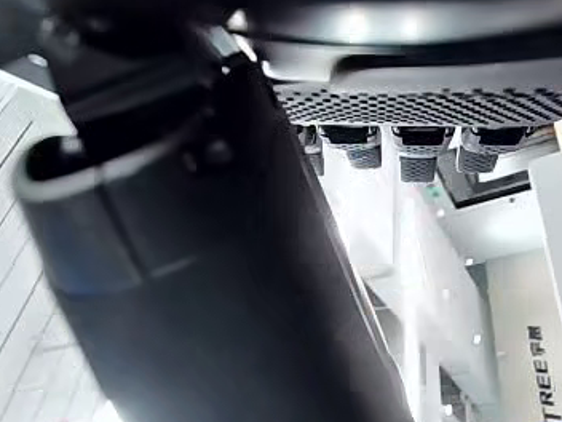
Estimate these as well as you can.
Prompt: How far does the camera sit from the point at (171, 83)?
a: 218 millimetres
b: 23 millimetres
c: 103 millimetres
d: 49 millimetres
Response: d

Prompt: The point at (281, 184): less than 35 millimetres from camera?
a: Yes
b: No
Response: b

Prompt: distance from camera to the point at (209, 258)?
a: 49 millimetres
b: 105 millimetres
Response: a

Prompt: How far is the point at (390, 416) from me, looking through this camera?
a: 88 millimetres
b: 59 millimetres
Response: b

Prompt: How far away from the viewer does the point at (292, 280) sit?
a: 208 millimetres
b: 104 millimetres
c: 52 millimetres
Response: c

Prompt: I want to know how far the point at (278, 80) is from the camera.
a: 111 millimetres
b: 65 millimetres
Response: b

Prompt: is the point at (160, 254) closer than 23 millimetres to the camera
a: Yes
b: No
Response: b

